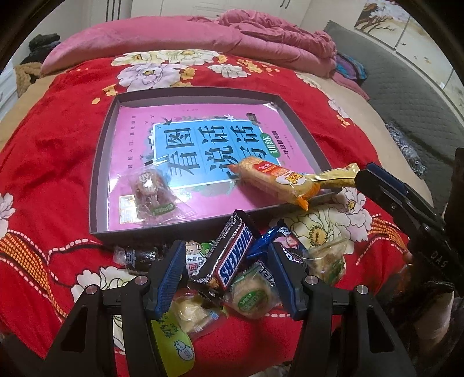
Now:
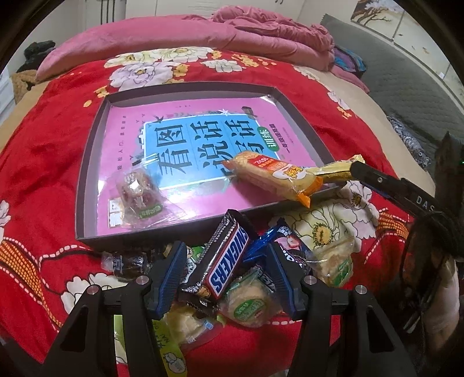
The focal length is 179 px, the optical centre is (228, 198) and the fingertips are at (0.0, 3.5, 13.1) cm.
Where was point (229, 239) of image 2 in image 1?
[236, 236]
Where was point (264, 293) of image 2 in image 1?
[266, 286]
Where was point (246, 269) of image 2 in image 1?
[250, 264]
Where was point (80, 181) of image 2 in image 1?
[93, 178]
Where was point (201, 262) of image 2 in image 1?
[211, 256]
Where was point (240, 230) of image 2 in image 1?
[245, 228]
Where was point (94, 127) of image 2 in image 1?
[105, 125]
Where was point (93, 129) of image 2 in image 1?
[104, 128]
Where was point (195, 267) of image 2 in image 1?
[205, 261]
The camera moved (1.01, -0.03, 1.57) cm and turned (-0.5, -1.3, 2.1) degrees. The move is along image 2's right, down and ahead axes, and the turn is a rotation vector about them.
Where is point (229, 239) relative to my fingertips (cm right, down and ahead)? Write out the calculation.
In image 1: (236, 236)
Lens distortion: small
With the camera's turn undone = (236, 236) rotated by (0.5, 1.3, -2.1) degrees = (241, 234)
Disparity in x = 241 - 229 = 12 px
Pixels from centre = 241 - 228 = 13 px
Depth = (focal length * move right - pixels from centre * move ahead) / disparity = (179 * 1.01 - 13 * 1.57) / 12 = (180.79 - 20.41) / 12 = 160.38 / 12 = 13.4 cm
Right of the camera = (x - centre x) * depth / focal length = (229 - 228) * 13.4 / 179 = 0.1 cm
Down from the camera = (y - centre y) * depth / focal length = (239 - 198) * 13.4 / 179 = 3.1 cm
From the fingertips = (right, down, depth) - fingertips = (0.1, 3.1, 13.4) - (0.0, 3.5, 13.1) = (0.1, -0.4, 0.3) cm
Would the fingertips close on that exact spot? yes
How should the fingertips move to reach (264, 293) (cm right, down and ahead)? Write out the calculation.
In image 1: (266, 286)
Lens distortion: too large to triangulate
Depth by eye ≈ 12.1 cm
Right of the camera ≈ 2.8 cm
Down from the camera ≈ 7.2 cm
From the fingertips = (right, down, depth) - fingertips = (2.8, 7.2, 12.1) - (0.0, 3.5, 13.1) = (2.8, 3.7, -1.0) cm
Would the fingertips close on that exact spot? no
